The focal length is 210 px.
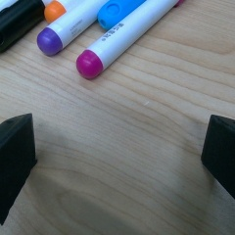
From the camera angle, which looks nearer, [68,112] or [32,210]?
[32,210]

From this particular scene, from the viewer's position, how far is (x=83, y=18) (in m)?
0.130

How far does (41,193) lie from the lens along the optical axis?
0.093 m

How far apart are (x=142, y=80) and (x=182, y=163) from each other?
1.98 inches

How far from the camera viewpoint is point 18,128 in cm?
7.3

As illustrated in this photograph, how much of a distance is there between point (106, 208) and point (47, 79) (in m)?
0.076

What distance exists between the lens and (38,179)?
9.5cm

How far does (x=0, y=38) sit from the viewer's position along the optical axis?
118 mm

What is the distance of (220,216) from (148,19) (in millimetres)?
113

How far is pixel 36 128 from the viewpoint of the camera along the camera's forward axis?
107 mm

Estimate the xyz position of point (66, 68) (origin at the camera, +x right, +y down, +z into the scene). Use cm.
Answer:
(-3.1, -2.9, 12.5)

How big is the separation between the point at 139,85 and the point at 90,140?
43mm

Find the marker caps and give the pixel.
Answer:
[88, 63]

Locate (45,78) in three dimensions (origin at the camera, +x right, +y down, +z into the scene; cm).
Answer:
(-4.2, -2.3, 12.1)

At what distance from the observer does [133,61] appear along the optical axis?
0.431ft

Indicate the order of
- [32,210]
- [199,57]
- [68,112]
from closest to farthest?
[32,210] < [68,112] < [199,57]

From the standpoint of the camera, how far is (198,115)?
11.7 cm

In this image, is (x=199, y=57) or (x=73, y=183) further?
(x=199, y=57)
